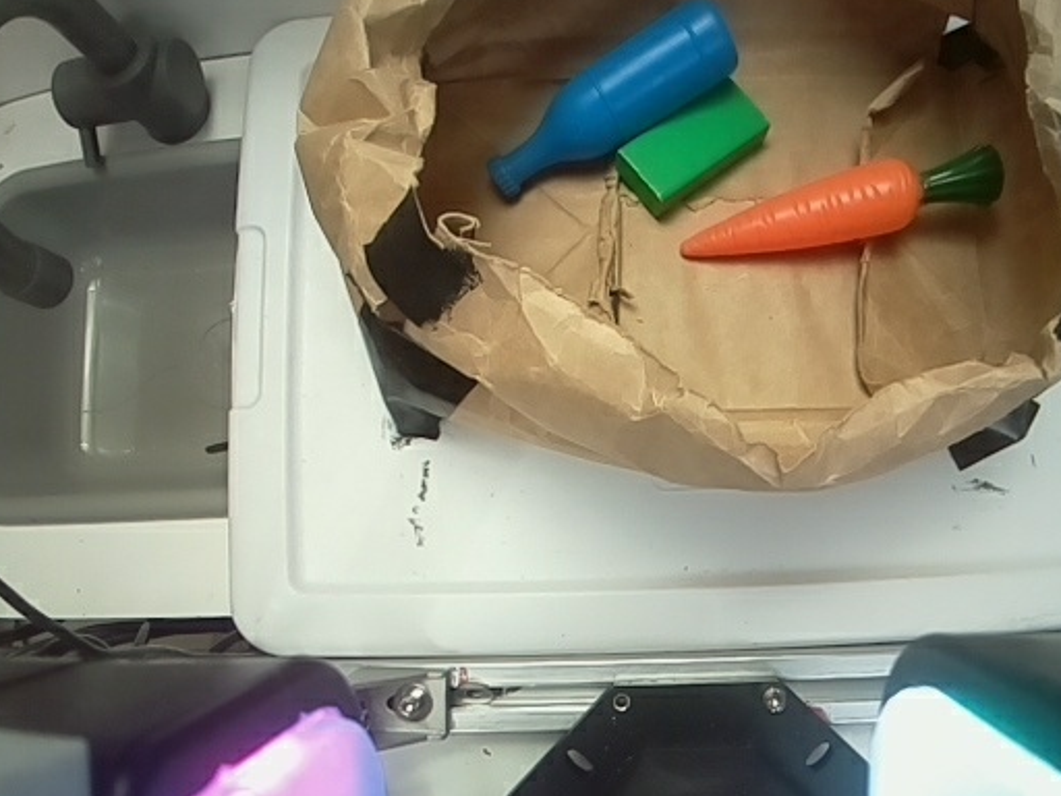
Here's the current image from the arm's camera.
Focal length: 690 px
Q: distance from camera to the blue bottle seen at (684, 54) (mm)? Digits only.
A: 263
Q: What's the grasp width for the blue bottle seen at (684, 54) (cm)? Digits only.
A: 3.3
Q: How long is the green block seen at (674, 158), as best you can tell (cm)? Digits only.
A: 6.4
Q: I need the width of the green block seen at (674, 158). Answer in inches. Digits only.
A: 1.2
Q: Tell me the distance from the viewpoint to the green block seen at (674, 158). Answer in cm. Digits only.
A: 28.0
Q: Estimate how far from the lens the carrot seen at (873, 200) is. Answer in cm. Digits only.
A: 26.5
